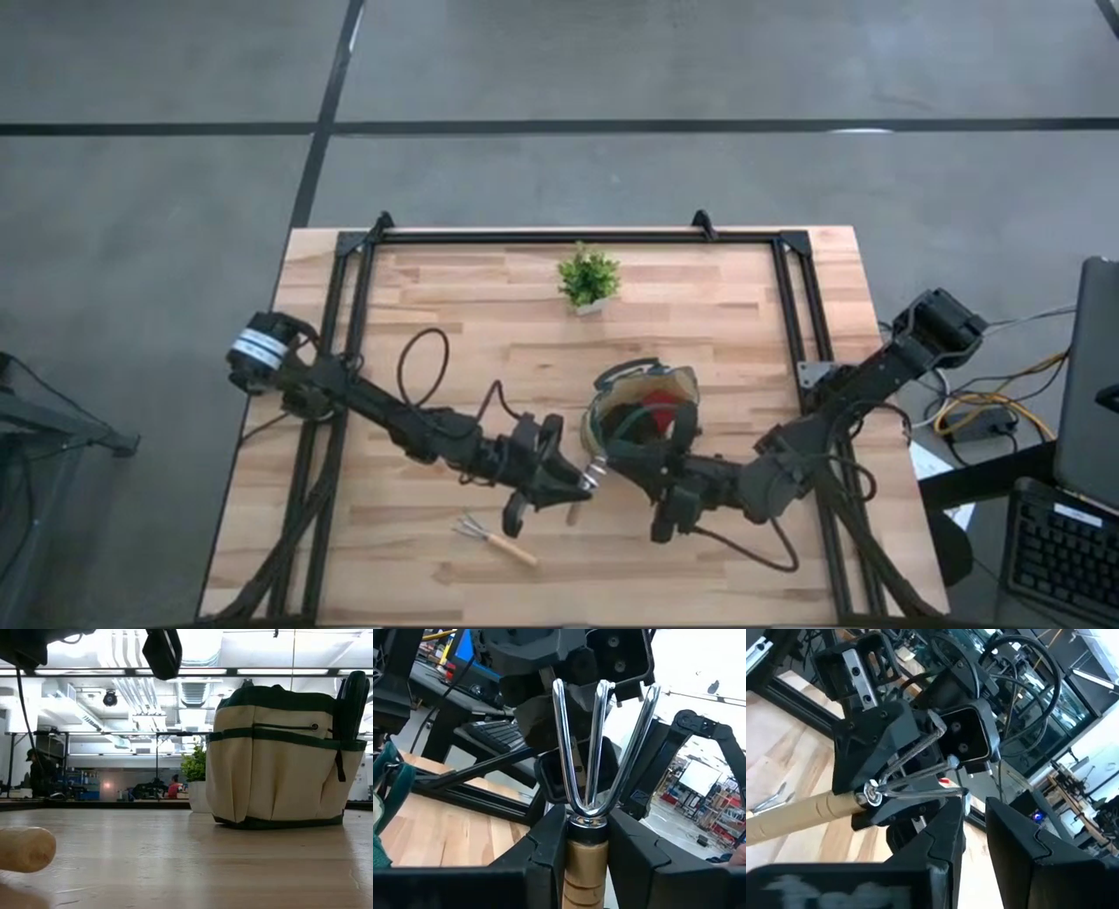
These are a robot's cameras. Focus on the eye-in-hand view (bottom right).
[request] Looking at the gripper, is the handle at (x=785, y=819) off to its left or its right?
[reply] Left.
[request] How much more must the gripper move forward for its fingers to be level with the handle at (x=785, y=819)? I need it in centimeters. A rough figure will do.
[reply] Roughly 4cm.
